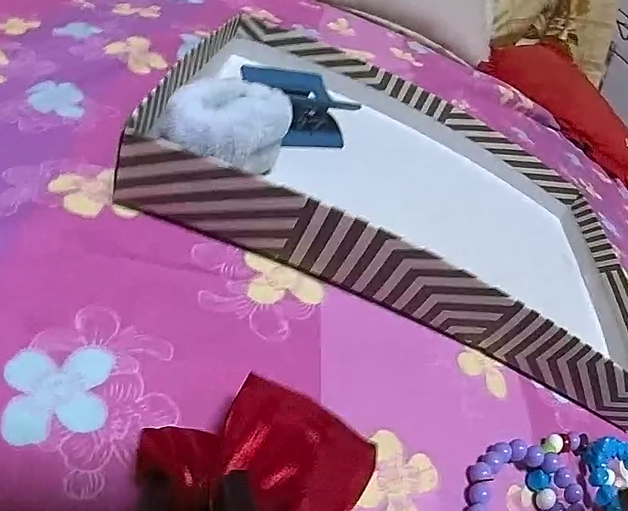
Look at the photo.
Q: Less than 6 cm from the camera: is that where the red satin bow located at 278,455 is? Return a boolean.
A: False
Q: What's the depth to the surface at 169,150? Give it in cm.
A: 18
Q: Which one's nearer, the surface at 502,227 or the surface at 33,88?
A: surface at 33,88
